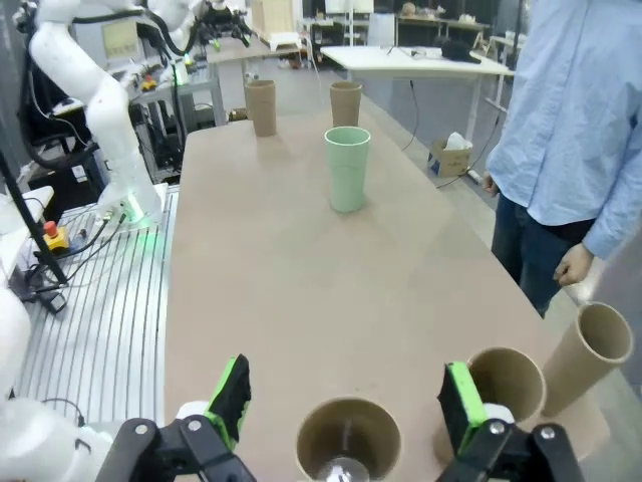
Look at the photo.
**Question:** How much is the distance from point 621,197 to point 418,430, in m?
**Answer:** 0.615 m

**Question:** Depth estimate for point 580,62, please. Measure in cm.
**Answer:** 48.5 cm

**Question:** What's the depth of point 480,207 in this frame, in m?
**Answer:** 2.275 m

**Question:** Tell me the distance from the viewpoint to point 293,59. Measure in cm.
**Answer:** 533.4 cm

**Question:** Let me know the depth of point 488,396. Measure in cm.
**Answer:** 34.8 cm

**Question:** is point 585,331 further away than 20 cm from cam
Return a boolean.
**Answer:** true

